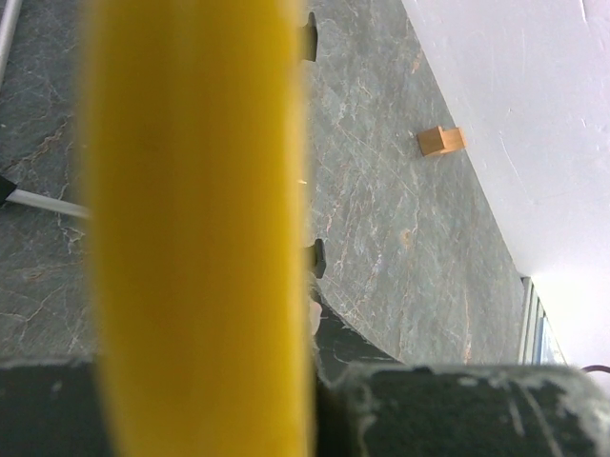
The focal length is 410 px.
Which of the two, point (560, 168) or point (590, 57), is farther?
point (560, 168)

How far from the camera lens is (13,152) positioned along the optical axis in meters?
0.150

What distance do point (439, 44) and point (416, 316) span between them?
1.240 feet

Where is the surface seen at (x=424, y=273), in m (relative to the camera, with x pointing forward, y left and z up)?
(0.388, -0.111, -0.042)

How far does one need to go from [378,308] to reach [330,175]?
10.8 centimetres

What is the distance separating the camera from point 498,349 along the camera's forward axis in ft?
1.609

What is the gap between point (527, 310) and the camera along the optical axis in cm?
62.3

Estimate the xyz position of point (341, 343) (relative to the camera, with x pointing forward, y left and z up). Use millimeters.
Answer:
(86, -8, -24)

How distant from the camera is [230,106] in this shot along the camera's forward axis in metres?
0.048

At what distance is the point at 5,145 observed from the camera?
5.85 inches

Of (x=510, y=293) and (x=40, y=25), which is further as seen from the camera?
(x=510, y=293)

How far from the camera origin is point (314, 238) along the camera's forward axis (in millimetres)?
275

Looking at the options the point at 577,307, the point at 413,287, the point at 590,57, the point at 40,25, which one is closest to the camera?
the point at 40,25

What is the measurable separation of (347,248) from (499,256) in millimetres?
369

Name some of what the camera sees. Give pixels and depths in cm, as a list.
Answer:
- small wooden block [440,140]: 43.7 cm

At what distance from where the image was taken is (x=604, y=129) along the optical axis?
51.5cm

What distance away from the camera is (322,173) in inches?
11.76

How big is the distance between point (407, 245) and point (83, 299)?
280 millimetres
